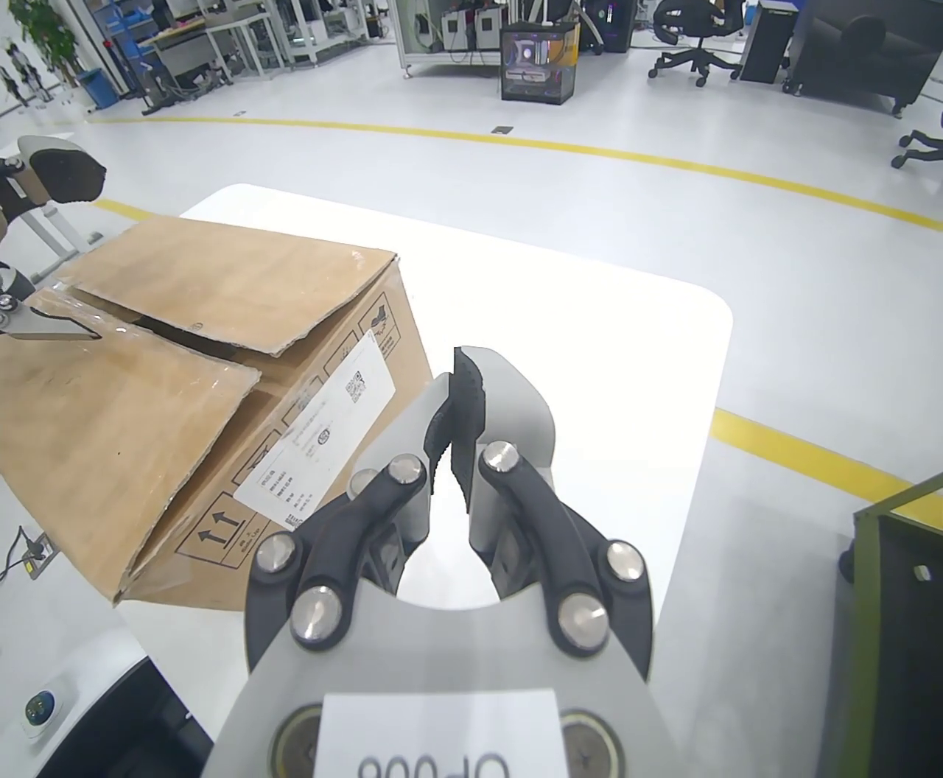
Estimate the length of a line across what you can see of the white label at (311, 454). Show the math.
Physical size ≈ 11.9 cm
Opposite edges: (263, 514), (386, 364)
Apparent size = √((386 − 263)² + (514 − 364)²) = 194 px
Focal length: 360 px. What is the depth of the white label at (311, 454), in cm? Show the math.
Depth = focal length × physical size ÷ apparent size = 360 × 11.9 ÷ 194 = 22.1 cm
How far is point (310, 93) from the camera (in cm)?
316.3
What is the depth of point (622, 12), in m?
2.734
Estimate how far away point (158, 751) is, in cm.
49.6
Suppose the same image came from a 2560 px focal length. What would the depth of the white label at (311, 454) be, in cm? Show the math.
Depth = focal length × physical size ÷ apparent size = 2560 × 11.9 ÷ 194 = 157.0 cm
